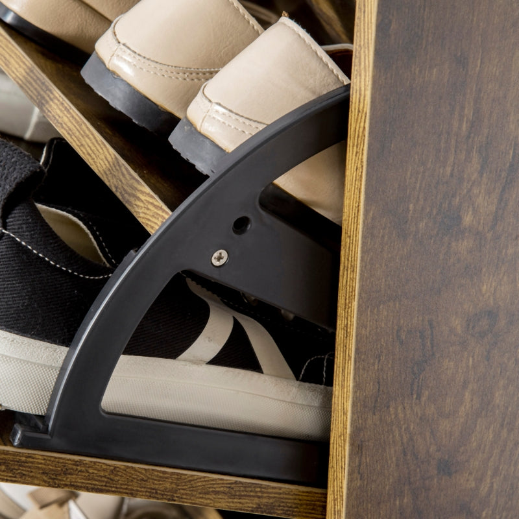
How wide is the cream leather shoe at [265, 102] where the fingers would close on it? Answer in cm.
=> 9
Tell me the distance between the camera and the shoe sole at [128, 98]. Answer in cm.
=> 49
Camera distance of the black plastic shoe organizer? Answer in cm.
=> 44
